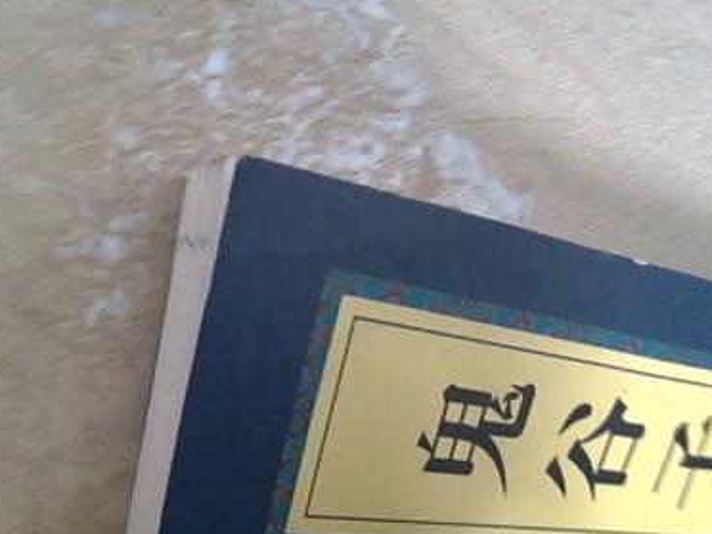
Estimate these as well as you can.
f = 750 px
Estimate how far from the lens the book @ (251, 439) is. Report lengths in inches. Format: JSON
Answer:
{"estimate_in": 3.2}
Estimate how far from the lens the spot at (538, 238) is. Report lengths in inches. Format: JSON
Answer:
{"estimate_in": 3.7}
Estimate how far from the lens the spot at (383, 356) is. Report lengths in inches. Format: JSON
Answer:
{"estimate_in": 3.5}
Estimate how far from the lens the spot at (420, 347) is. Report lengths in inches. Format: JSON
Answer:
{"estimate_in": 3.5}
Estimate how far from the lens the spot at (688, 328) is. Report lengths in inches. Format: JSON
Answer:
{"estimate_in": 4.3}
